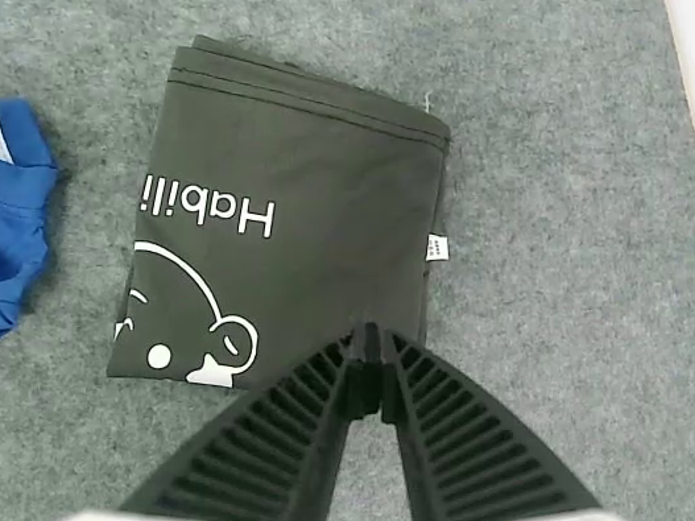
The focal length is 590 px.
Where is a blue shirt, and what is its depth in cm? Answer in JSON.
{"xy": [19, 186], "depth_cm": 28.0}
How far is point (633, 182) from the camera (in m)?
0.422
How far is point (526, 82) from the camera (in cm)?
40.3
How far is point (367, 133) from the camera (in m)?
0.333
